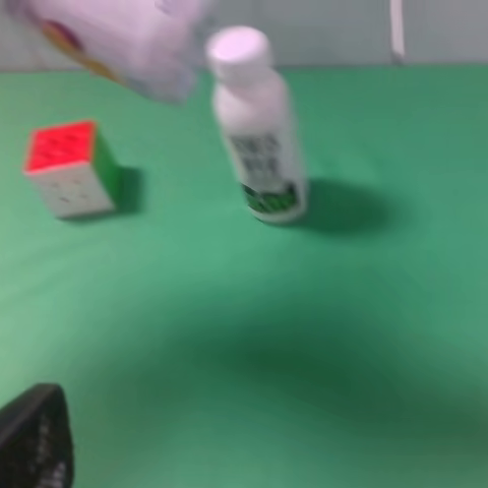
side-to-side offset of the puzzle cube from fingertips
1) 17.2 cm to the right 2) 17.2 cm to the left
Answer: 2)
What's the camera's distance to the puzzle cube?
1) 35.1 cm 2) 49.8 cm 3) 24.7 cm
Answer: 2)
